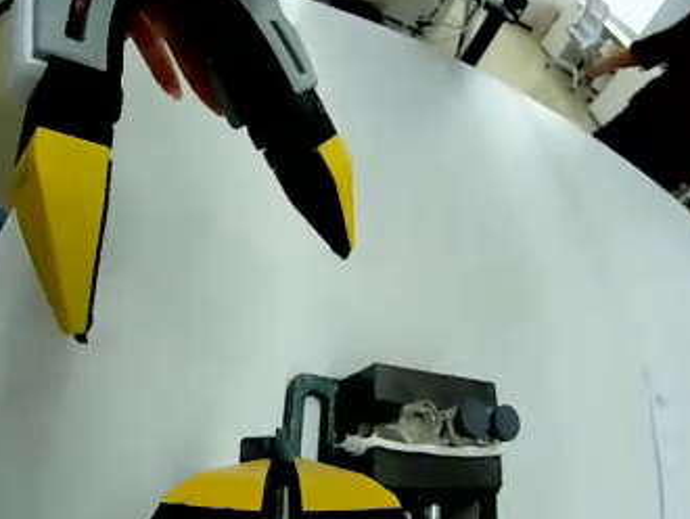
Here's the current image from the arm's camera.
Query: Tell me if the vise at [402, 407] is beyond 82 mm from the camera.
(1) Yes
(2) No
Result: 1
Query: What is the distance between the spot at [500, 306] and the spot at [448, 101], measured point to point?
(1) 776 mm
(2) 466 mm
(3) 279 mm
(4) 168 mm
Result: 3
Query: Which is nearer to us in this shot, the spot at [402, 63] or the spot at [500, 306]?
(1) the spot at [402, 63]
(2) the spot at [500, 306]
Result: 2
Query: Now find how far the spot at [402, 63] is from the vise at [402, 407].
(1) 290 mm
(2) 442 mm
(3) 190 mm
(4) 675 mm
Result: 2
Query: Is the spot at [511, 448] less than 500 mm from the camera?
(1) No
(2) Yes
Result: 2
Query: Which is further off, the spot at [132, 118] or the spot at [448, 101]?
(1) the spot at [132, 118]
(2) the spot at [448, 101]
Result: 2
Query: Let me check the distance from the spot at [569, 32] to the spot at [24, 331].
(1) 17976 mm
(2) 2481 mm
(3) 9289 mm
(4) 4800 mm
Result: 4
